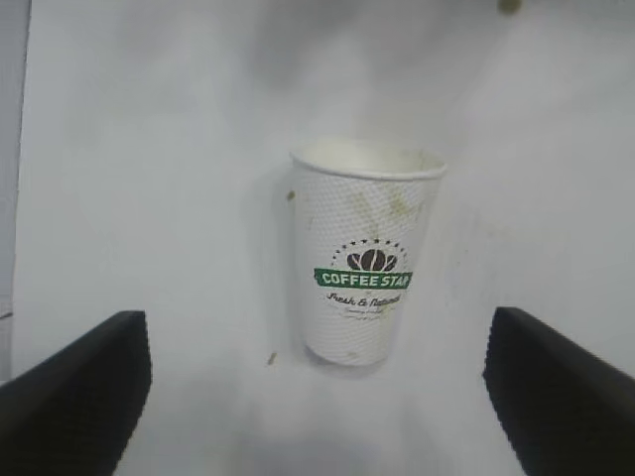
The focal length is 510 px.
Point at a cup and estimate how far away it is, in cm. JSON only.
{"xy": [364, 193], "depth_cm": 23.2}
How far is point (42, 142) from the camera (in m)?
0.362
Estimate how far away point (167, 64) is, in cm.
32.4
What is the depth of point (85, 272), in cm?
37.6
